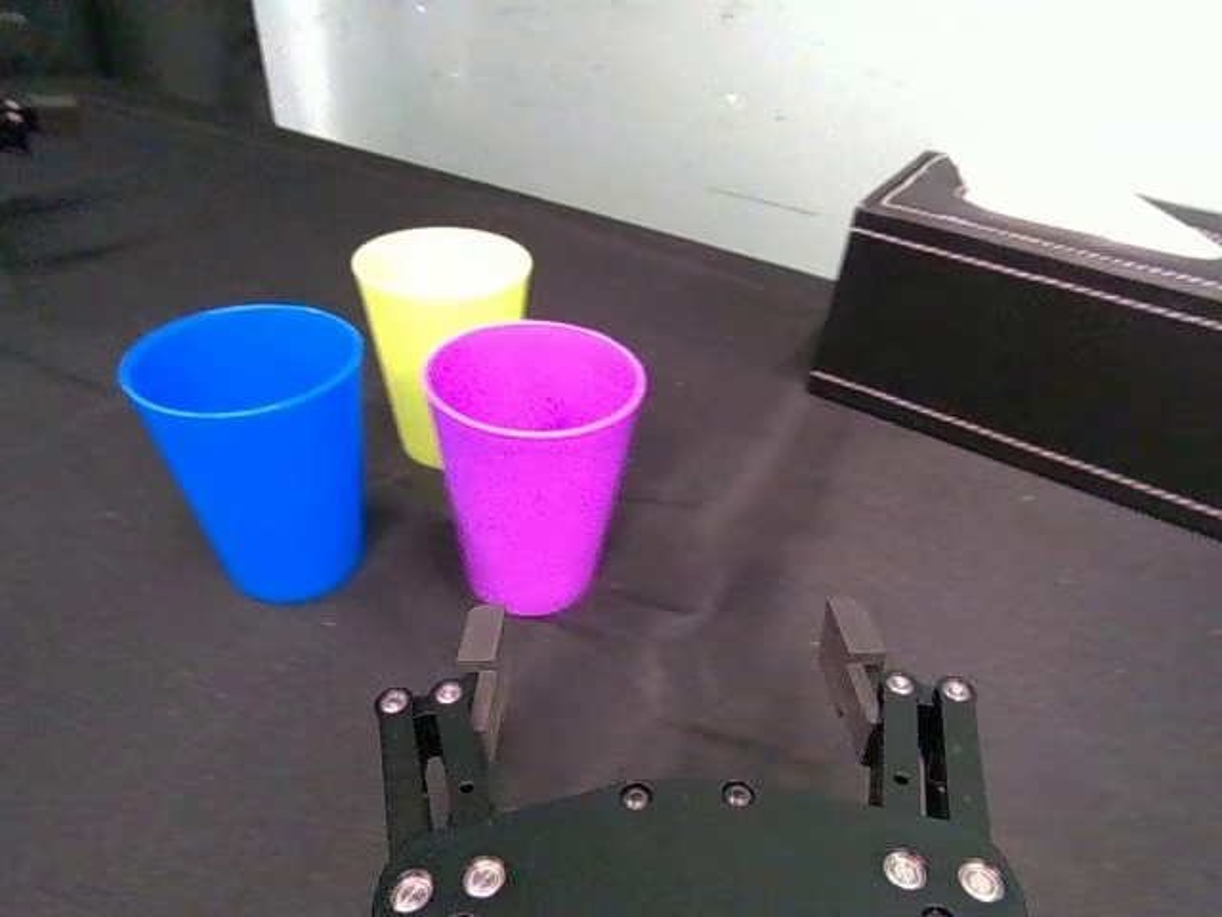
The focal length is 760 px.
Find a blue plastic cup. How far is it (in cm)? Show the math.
Location: (243, 392)
Endpoints: (240, 306), (240, 589)
Size in pixels = 589 - 306 = 283 px
Real size ≈ 9.1 cm
Depth = focal length · real size / size in pixels = 760 · 9.1 / 283 = 24.4 cm
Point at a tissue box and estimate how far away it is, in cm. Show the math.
Location: (1058, 352)
Endpoints: (1007, 462), (1088, 235)
Size in pixels = √((1088 - 1007)² + (462 - 235)²) = 241 px
Real size ≈ 10.0 cm
Depth = focal length · real size / size in pixels = 760 · 10.0 / 241 = 31.5 cm
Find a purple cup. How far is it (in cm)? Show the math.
Location: (531, 400)
Endpoints: (476, 593), (551, 323)
Size in pixels = √((551 - 476)² + (593 - 323)²) = 280 px
Real size ≈ 9.3 cm
Depth = focal length · real size / size in pixels = 760 · 9.3 / 280 = 25.2 cm
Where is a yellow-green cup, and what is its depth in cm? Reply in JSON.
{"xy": [447, 297], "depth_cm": 25.1}
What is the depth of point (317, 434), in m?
0.208
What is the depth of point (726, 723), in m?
0.225
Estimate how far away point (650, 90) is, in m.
0.756
